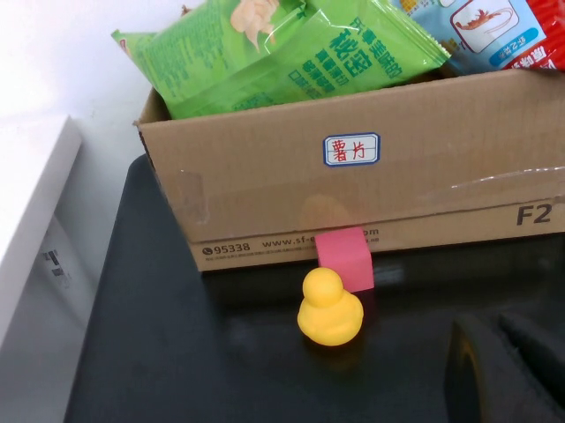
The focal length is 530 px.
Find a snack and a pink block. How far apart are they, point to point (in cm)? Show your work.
Snack: pixel (320, 48), depth ≈ 32.1 cm
Pink block: pixel (344, 253), depth ≈ 39.5 cm
Offset across the image ≈ 13.0 cm
Depth offset = 39.5 − 32.1 = 7.4 cm
Total distance = √(offset across the image² + depth offset²) = √(13.0² + 7.4²) = 15.0 cm
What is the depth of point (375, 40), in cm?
32.3
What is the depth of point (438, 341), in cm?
36.0
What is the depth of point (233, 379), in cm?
36.5
